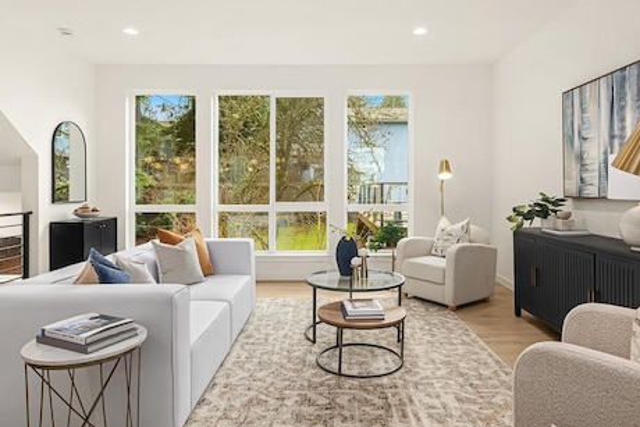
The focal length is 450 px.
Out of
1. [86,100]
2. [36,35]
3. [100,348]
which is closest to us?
[100,348]

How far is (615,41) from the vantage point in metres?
3.03

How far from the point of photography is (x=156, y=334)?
2.04 m

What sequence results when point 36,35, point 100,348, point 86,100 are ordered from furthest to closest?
1. point 86,100
2. point 36,35
3. point 100,348

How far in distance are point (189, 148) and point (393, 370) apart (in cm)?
391

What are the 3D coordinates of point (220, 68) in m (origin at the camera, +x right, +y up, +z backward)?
(-1.22, 1.79, -5.46)

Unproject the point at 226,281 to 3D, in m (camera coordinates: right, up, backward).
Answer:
(-0.74, -0.53, -3.60)

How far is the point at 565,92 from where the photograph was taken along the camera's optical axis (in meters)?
3.66

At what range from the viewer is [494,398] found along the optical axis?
251cm

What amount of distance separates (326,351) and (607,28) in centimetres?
308

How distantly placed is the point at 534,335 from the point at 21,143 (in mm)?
4895

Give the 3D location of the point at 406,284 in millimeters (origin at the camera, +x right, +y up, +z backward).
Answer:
(893, -717, -4601)

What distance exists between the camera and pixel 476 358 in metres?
3.06

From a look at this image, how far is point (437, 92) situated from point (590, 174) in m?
2.49

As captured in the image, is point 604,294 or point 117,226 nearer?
point 604,294

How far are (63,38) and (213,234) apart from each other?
264 cm

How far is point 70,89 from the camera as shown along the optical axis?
497cm

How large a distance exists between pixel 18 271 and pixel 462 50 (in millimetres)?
5340

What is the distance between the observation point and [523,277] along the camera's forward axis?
381cm

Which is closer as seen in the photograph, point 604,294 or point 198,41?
point 604,294

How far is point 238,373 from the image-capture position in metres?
2.85

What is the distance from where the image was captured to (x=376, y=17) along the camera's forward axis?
3.77 metres

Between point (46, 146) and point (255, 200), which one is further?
point (255, 200)
